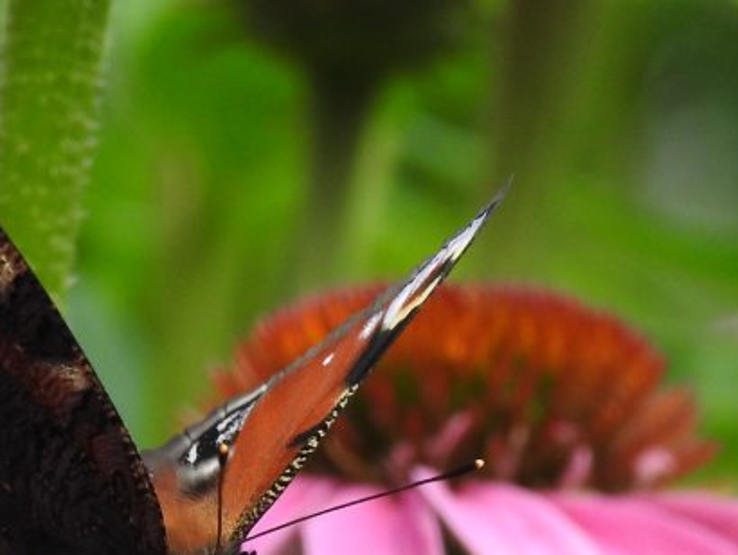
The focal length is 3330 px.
Tell which is farther away: the spot at pixel (200, 22) or the spot at pixel (177, 467). -> Farther: the spot at pixel (200, 22)
Depth of the coneflower disc florets at (497, 393) from the viewer? -> I'd estimate 0.272 meters.
What's the z-distance of the butterfly at (54, 418) from the camera? -> The camera is 0.206 meters from the butterfly at (54, 418).
Could you estimate how far the spot at pixel (38, 29) is from the camera? -> I'd estimate 0.205 meters.
How far does the spot at pixel (530, 307) lie from the point of view of this shot? -> 0.283 meters from the camera.
What is the distance between the spot at pixel (177, 467) and the butterfly at (54, 418), measured point to point? -> About 0.016 meters.
